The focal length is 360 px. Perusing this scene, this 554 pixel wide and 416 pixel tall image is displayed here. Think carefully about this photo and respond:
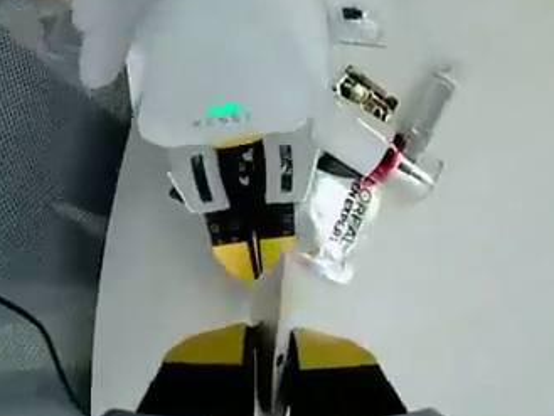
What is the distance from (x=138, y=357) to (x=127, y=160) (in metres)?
0.165

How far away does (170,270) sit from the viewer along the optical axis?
26.6 cm

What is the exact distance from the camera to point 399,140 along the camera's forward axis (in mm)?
268

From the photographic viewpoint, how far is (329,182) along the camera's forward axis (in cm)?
28.8

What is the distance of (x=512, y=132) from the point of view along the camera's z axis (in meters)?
0.321

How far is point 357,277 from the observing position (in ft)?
0.900

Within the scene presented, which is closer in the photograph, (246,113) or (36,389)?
(246,113)

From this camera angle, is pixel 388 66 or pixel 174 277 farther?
pixel 388 66

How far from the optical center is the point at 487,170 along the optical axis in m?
0.306

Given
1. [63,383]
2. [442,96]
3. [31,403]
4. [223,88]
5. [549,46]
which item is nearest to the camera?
[223,88]

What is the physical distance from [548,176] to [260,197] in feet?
1.099

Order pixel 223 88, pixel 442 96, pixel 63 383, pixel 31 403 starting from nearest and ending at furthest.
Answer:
1. pixel 223 88
2. pixel 31 403
3. pixel 63 383
4. pixel 442 96

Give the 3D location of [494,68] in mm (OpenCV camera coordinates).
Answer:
(262, -160, 342)

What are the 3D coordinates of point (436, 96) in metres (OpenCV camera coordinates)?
(0.153, -0.103, 0.302)

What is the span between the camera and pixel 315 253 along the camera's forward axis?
0.897 ft

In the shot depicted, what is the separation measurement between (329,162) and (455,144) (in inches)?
5.27

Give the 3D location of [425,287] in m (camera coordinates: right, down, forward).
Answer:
(0.123, 0.069, 0.275)

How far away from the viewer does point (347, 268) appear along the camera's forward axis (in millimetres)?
274

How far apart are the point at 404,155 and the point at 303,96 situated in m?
0.192

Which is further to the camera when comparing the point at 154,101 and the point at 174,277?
the point at 174,277

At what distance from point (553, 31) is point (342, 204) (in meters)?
0.478

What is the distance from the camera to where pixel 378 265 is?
10.93 inches

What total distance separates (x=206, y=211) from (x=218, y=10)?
119 millimetres
